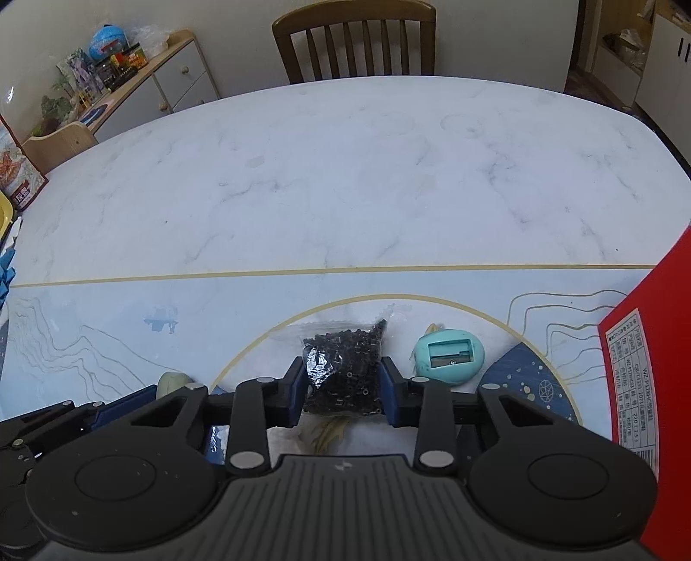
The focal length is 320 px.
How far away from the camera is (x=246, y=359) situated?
7.59 inches

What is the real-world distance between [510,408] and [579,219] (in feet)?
0.702

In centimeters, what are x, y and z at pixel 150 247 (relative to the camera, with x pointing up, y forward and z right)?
(3.7, 26.0, -17.6)

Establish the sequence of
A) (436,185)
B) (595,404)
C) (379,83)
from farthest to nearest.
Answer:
(379,83), (436,185), (595,404)

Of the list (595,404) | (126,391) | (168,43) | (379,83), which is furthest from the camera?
(168,43)

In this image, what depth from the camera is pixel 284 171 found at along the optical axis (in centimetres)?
27.7

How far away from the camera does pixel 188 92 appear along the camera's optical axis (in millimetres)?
765

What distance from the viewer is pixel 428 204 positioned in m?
0.232

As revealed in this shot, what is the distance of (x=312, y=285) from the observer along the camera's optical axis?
21.2cm

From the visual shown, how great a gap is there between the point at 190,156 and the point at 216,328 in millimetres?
235

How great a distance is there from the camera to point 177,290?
9.03 inches

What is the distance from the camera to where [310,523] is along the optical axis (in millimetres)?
41

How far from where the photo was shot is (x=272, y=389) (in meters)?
0.096

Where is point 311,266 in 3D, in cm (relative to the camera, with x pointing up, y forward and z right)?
(1.5, 22.0, -2.1)

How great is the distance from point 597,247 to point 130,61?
42.86 inches

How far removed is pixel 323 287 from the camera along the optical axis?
8.28 inches

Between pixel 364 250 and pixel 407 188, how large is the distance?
6.8 cm

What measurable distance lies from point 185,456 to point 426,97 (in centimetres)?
38.2

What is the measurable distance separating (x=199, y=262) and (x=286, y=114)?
0.678 feet

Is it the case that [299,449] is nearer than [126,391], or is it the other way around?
[299,449]

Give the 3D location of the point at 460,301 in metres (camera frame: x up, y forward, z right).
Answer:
(-0.008, 0.191, 0.073)

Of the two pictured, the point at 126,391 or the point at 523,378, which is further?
the point at 126,391

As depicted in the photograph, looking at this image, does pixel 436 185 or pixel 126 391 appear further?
pixel 436 185
